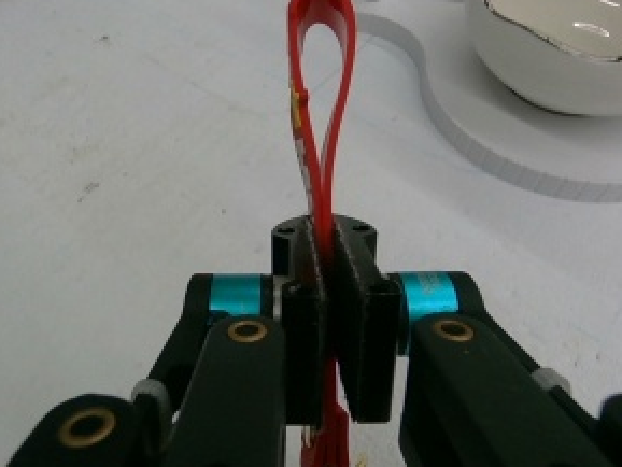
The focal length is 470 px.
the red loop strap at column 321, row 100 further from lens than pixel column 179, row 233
yes
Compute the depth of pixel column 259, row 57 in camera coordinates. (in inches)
Around 13 inches.
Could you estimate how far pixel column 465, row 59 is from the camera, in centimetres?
I'd estimate 30 centimetres.
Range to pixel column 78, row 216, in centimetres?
25 centimetres from the camera.
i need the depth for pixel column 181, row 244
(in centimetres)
I'd say 24 centimetres.
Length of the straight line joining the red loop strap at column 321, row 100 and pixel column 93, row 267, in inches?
Around 7 inches, point to point.
